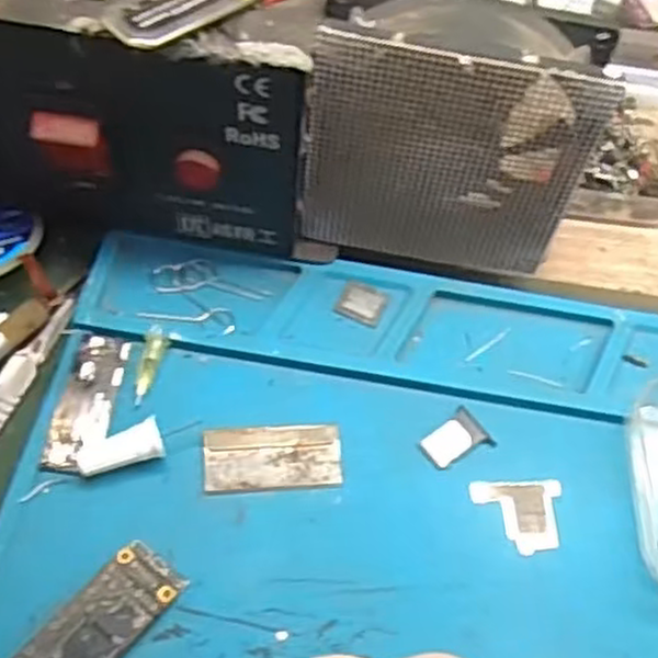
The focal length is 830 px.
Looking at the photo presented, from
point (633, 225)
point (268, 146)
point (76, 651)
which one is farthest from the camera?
point (633, 225)

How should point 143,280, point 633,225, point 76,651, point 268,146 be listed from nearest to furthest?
point 76,651 → point 268,146 → point 143,280 → point 633,225

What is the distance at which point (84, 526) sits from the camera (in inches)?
8.79

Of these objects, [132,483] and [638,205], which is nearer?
[132,483]

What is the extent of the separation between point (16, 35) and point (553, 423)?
18.1cm

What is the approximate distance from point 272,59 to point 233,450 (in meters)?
0.107

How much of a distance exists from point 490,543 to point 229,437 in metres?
0.080

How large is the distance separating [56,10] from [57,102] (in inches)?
0.98

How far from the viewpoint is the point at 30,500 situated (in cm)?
22.6

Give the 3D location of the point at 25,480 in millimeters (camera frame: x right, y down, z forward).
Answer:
(-83, 42, 230)

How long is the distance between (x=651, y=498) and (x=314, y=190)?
0.135m

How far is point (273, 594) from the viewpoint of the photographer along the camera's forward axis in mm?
219

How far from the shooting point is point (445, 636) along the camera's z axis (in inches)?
8.40

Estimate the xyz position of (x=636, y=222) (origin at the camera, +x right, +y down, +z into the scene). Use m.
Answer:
(0.112, -0.039, 0.300)

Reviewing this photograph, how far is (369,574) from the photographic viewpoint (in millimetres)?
223

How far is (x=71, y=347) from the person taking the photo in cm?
25.4

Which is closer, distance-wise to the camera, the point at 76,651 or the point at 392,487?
the point at 76,651

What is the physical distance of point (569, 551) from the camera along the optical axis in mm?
228

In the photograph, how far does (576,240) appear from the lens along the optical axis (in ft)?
0.973

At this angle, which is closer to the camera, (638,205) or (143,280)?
(143,280)

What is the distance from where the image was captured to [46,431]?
0.238 m

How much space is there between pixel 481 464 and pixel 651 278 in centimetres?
10.2

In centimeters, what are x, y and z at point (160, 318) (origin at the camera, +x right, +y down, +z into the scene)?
(-5.2, -0.3, 25.9)
